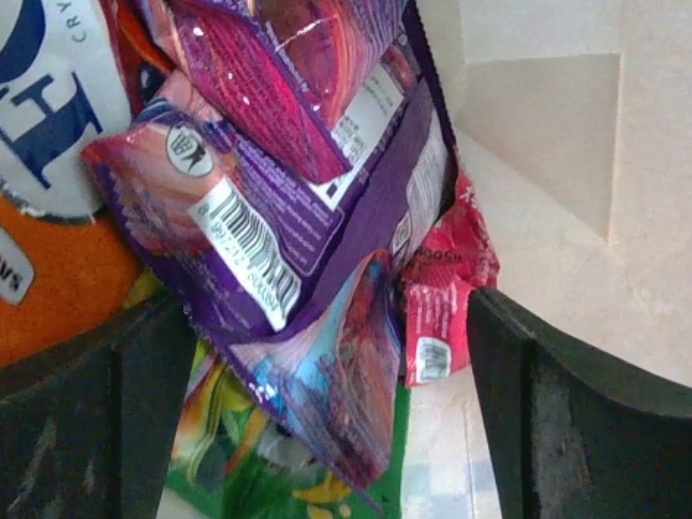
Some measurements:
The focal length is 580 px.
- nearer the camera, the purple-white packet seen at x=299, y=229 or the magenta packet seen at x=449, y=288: purple-white packet
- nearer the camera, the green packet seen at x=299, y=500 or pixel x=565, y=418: pixel x=565, y=418
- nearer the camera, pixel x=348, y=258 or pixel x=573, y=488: pixel x=573, y=488
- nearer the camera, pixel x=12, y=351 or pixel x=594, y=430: pixel x=594, y=430
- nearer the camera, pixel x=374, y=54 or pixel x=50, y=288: pixel x=50, y=288
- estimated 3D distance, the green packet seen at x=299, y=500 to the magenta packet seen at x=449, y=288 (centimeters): 8.3
